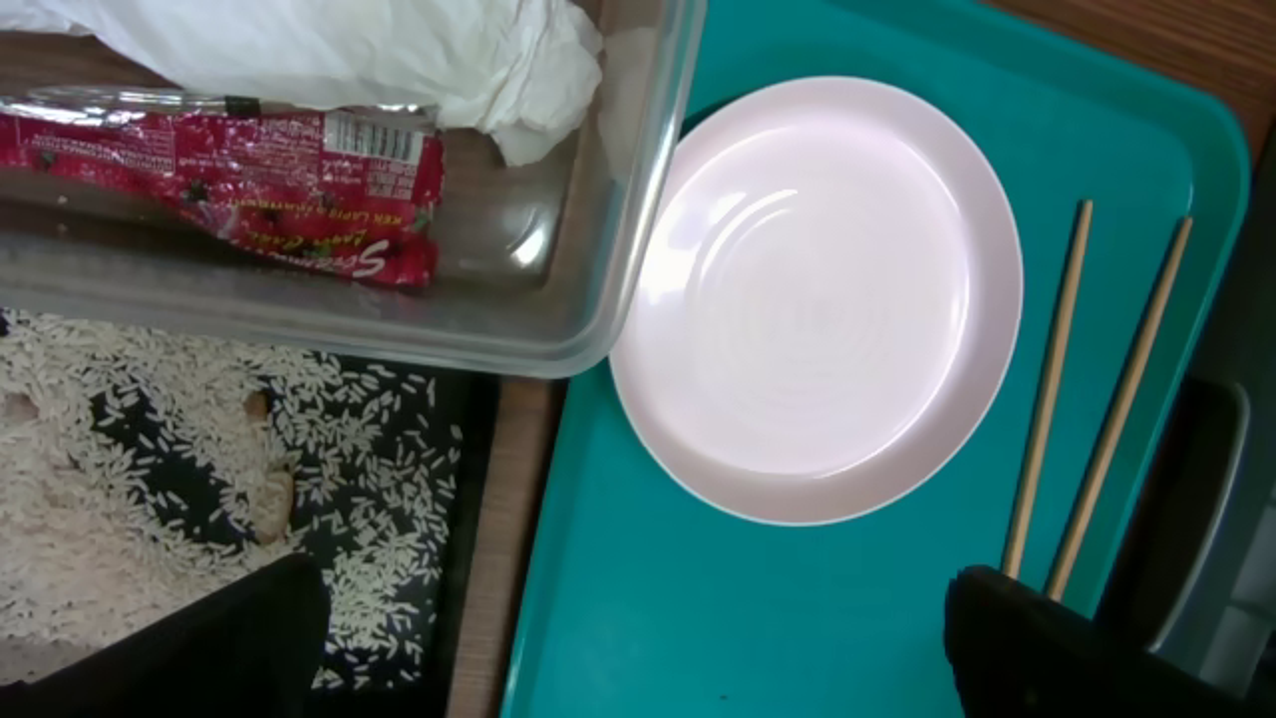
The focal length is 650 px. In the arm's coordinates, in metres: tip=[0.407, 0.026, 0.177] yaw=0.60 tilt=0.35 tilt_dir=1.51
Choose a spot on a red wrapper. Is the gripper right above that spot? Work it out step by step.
Red wrapper: at (312, 186)
Going straight down, the gripper lands at: (543, 367)
Gap right in the image ≈ -0.080 m
Gap up in the image ≈ 0.069 m
Image right, in the arm's axes = (cos(yaw), sin(yaw)) = (cos(0.60), sin(0.60)) = (0.825, 0.565)
Image up, in the arm's axes = (-sin(yaw), cos(yaw)) = (-0.565, 0.825)
Move = gap right × image right + gap up × image up = -0.080 × (0.825, 0.565) + 0.069 × (-0.565, 0.825) = (-0.105, 0.012) m
Target = tip + move = (0.407, 0.026) + (-0.105, 0.012) = (0.302, 0.038) m
Distance to move = √((-0.105)² + 0.012²) = 0.106 m
Lined up (within 0.02 m)? 0.106 ≥ 0.02, so no
